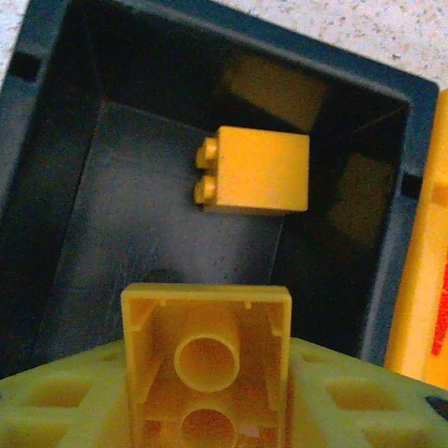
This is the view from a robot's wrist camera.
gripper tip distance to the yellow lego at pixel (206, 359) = 0.014m.
